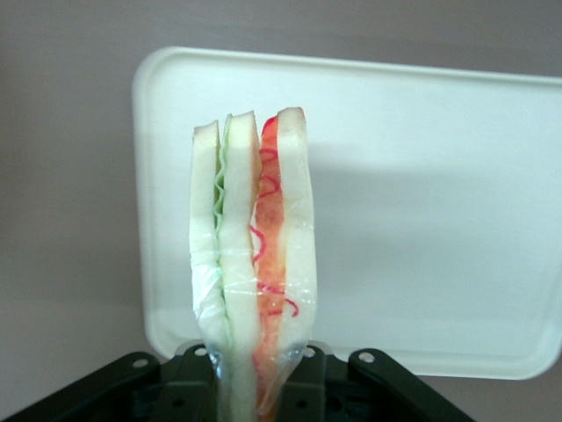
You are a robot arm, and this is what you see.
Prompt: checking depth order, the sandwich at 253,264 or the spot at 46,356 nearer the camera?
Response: It looks like the sandwich at 253,264 is nearer.

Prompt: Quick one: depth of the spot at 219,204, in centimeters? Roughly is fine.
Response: 13 cm or so.

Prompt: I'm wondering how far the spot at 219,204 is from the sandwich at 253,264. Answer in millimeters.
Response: Best guess: 26 mm.

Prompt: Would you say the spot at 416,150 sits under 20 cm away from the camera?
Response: No

